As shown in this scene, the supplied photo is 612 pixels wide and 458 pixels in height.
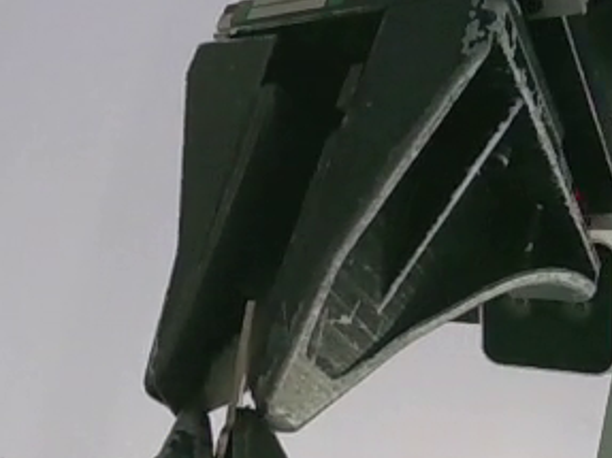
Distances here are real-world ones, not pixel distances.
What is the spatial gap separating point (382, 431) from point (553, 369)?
1.679 feet

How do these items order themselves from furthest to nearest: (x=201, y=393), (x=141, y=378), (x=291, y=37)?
(x=141, y=378) > (x=291, y=37) > (x=201, y=393)

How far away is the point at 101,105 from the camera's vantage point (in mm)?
729

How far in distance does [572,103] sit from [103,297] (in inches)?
22.07

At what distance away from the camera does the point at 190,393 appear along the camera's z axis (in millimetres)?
144

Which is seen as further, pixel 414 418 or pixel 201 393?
pixel 414 418

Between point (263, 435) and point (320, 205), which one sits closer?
point (263, 435)

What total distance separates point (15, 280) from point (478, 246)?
0.55 meters

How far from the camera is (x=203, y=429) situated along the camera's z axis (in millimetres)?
125

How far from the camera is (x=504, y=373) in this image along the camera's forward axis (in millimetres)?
821

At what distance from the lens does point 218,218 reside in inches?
6.12

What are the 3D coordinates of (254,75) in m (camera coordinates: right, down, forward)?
(-0.011, -0.031, 0.172)

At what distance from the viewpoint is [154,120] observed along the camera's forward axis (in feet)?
2.45

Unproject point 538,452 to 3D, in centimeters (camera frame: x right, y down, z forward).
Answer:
(23.0, 22.2, 82.3)

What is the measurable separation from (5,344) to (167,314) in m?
0.56

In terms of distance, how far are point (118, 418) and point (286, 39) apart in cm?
56.5

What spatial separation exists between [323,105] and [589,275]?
9.0 cm

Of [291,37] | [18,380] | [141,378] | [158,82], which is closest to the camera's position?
[291,37]

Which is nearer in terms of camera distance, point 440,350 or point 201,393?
point 201,393

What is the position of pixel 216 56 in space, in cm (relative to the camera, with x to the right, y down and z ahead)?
(-2.0, -3.7, 18.2)

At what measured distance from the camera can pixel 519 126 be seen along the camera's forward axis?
0.18m

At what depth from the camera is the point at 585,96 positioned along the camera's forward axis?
0.19 m

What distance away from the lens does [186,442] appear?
117mm
